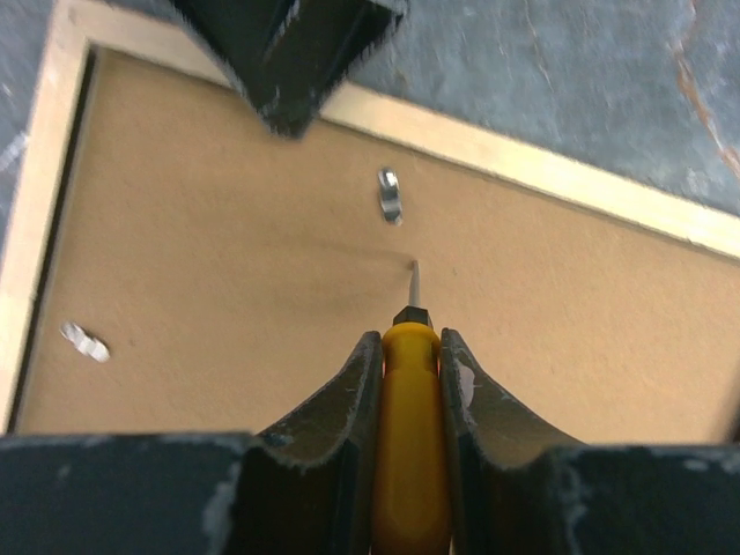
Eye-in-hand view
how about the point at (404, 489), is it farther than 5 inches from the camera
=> no
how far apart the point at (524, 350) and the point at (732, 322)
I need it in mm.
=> 98
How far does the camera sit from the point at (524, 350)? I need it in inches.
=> 8.5
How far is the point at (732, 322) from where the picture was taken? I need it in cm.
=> 21.2
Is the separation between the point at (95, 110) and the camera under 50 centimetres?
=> yes
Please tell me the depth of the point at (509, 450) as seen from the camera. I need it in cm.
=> 6.6
